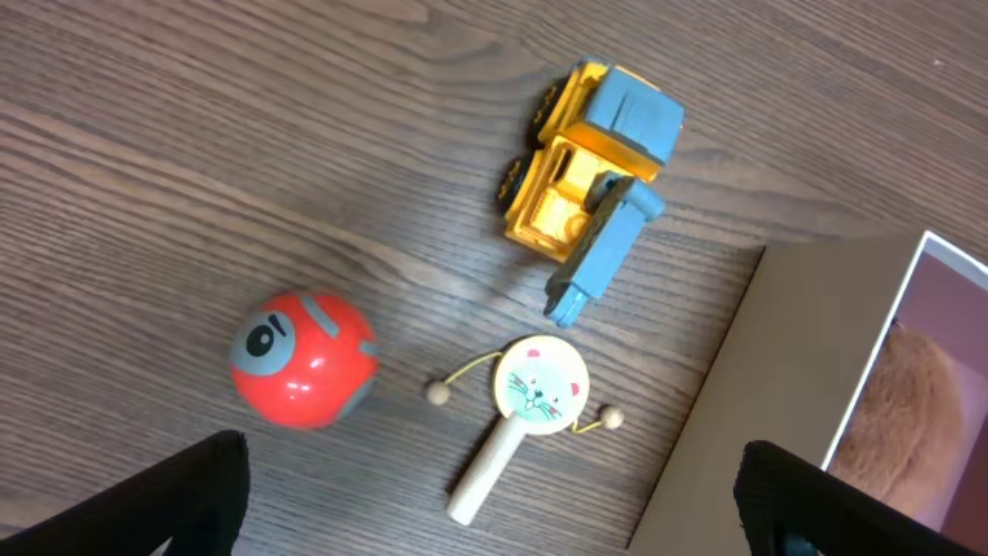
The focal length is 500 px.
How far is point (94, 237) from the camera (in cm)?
23.3
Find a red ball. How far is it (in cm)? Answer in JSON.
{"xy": [303, 352], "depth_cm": 19.7}
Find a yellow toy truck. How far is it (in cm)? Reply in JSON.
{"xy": [578, 200], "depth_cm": 21.6}
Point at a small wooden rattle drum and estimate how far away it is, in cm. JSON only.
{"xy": [541, 371], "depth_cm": 26.3}
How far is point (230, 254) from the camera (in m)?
0.244
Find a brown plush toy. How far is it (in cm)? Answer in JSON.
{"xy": [893, 462], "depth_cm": 25.2}
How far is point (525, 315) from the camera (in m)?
0.270
